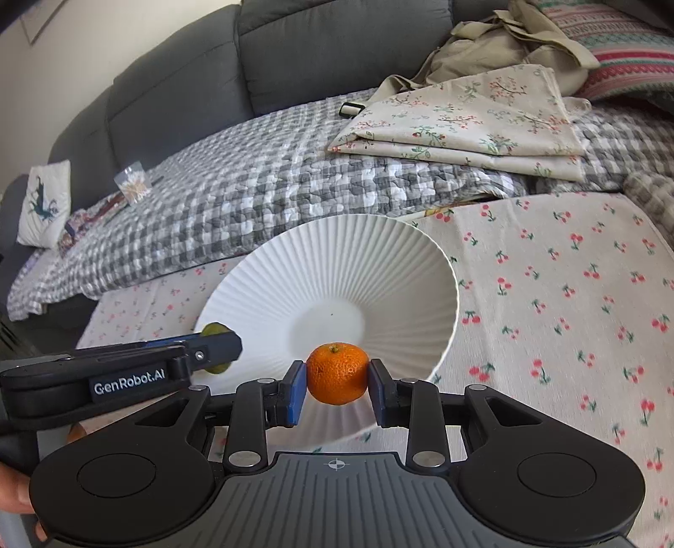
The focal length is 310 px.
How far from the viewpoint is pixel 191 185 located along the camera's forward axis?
0.457 m

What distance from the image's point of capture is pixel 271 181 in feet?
1.266

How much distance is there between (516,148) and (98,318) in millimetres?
659

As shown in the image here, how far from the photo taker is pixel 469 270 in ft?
0.839

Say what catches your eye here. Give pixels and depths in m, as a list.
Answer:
- orange mandarin (337,373): 0.130 m

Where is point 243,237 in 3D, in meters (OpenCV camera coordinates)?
(-0.117, -0.067, 0.371)

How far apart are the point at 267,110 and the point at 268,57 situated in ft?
0.514

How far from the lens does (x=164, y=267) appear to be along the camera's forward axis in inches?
16.15

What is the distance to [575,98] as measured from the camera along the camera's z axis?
28.3cm

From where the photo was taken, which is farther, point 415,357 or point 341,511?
point 415,357

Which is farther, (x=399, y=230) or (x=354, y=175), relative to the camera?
(x=354, y=175)

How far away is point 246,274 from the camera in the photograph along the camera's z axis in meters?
0.296

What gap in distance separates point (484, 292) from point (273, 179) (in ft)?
0.957

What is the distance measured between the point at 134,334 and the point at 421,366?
0.372 meters

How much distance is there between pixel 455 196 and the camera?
0.947 ft

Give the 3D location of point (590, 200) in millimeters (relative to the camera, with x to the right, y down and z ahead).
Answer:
(250, -91, 227)

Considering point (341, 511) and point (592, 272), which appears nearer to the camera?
point (341, 511)

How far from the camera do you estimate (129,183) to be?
0.547 meters
